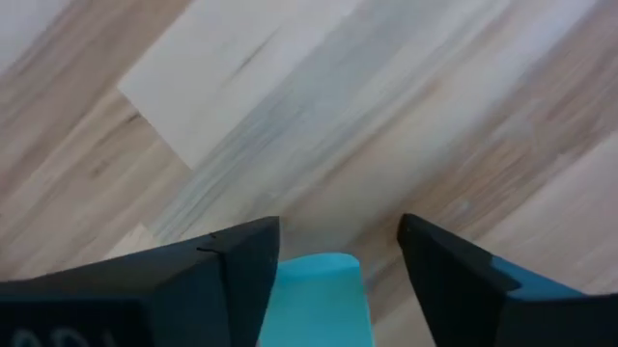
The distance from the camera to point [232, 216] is 11.6cm.
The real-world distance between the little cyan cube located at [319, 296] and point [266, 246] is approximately 3.6cm.
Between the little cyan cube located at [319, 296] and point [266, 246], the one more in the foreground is point [266, 246].
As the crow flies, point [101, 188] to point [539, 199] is 15.9cm.
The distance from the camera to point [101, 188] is 12.0cm.
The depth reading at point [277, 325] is 10.7cm.
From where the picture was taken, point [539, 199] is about 10.5cm away.
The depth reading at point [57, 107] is 11.8cm.
